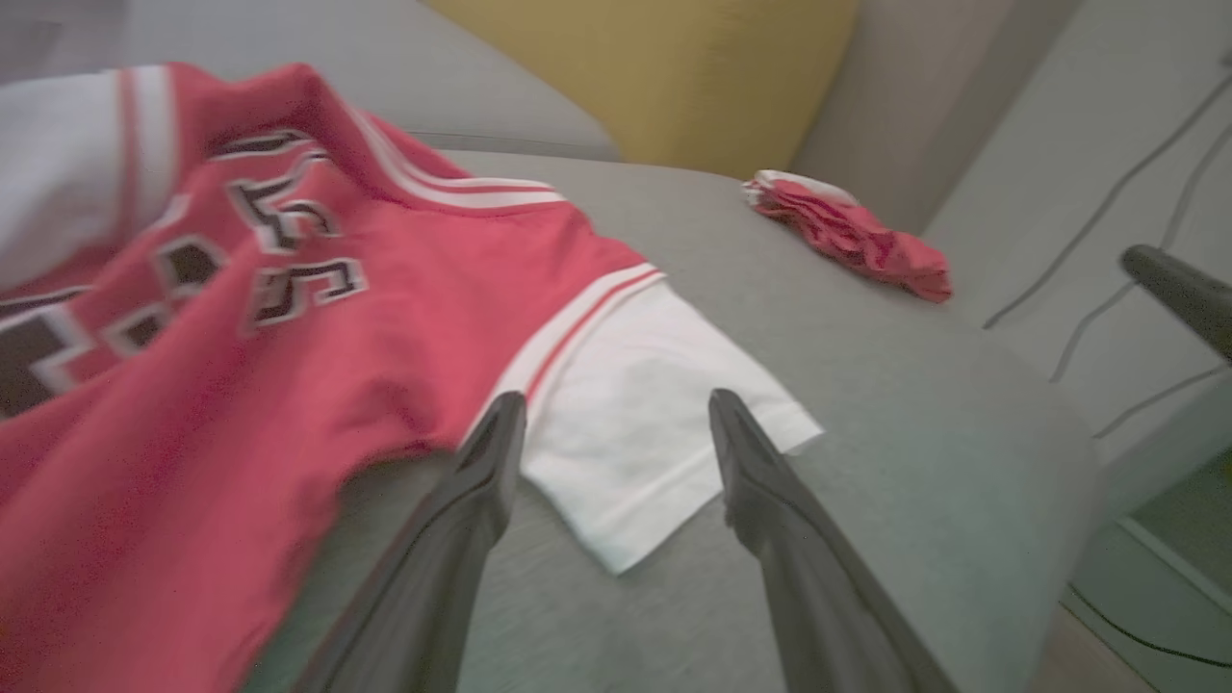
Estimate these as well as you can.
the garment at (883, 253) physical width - 5 cm
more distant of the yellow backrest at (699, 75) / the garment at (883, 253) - the yellow backrest
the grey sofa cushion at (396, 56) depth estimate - 54 cm
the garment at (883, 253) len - 21 cm
